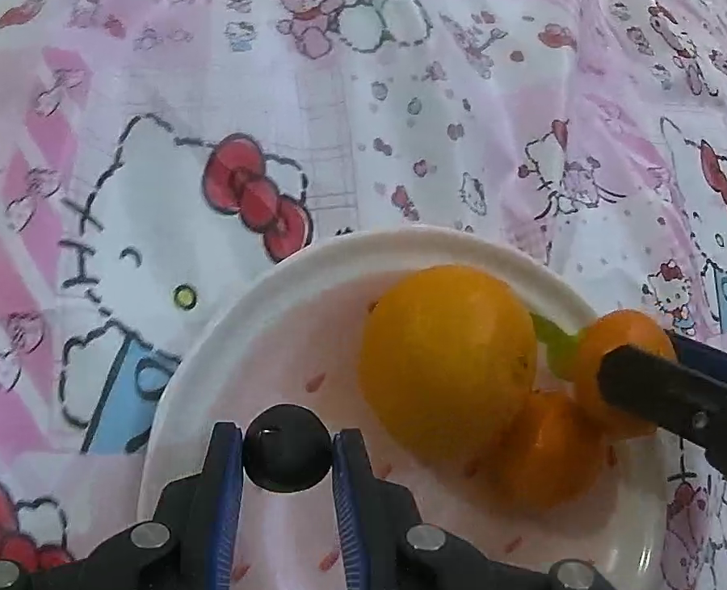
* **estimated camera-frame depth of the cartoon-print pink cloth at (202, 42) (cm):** 21
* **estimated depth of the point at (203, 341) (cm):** 15
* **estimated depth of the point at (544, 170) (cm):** 23
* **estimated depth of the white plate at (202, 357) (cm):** 14
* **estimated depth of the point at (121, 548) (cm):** 7
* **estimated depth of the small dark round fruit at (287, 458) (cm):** 11
